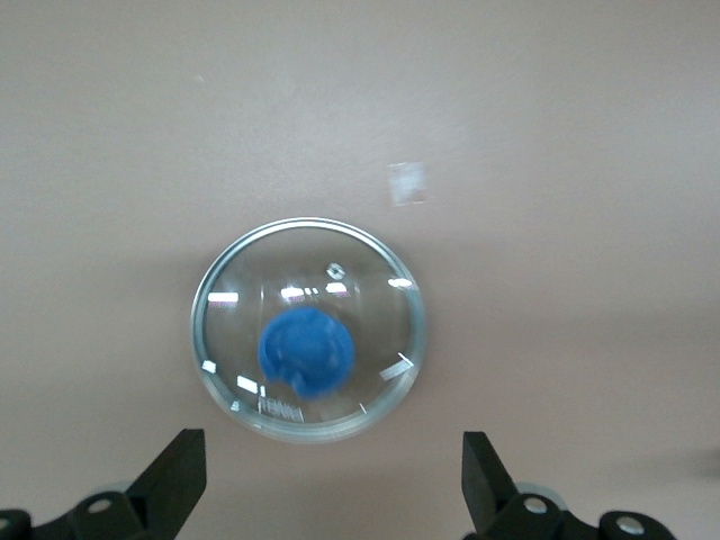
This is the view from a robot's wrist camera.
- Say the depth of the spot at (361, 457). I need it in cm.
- 35 cm
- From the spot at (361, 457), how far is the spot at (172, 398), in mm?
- 154 mm
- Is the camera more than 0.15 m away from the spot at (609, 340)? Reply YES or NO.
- YES
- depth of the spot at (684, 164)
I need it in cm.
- 33 cm
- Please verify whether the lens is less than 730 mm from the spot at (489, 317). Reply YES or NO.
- YES
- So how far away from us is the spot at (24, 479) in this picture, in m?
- 0.33 m
